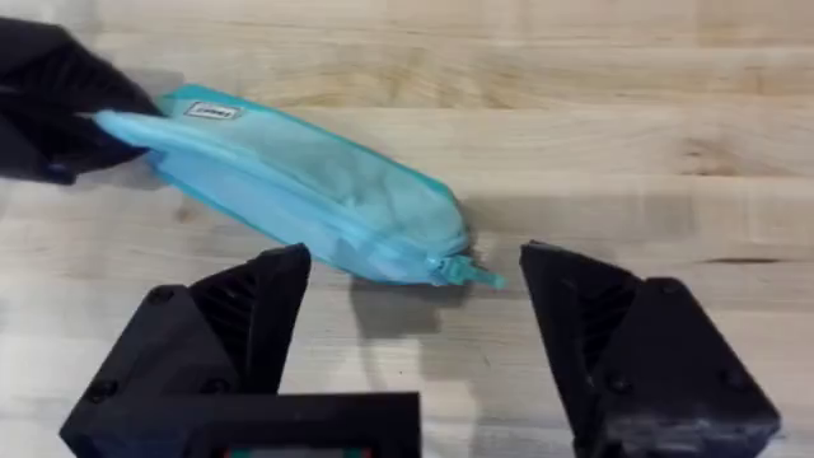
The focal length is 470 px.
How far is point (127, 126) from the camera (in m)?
0.26
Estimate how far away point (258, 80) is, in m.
0.35
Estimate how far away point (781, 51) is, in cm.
32.2
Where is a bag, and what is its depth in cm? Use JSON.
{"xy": [312, 188], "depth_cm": 25.8}
